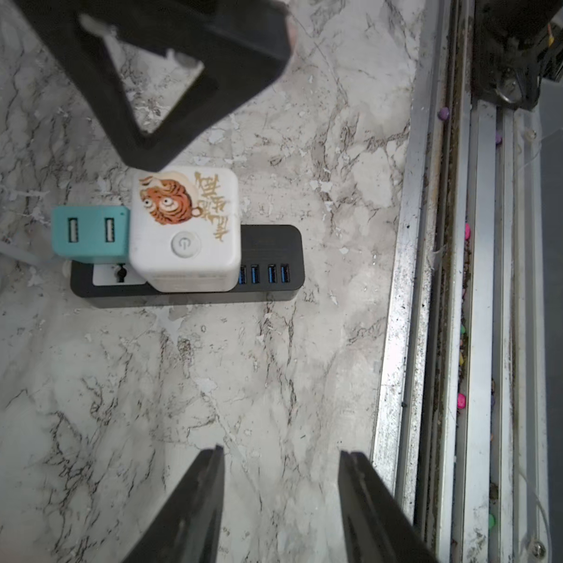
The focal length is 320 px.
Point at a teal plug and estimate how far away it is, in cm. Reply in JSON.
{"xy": [89, 229], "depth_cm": 16.5}
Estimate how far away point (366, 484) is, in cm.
7.7
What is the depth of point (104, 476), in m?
0.211
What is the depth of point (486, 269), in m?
0.290
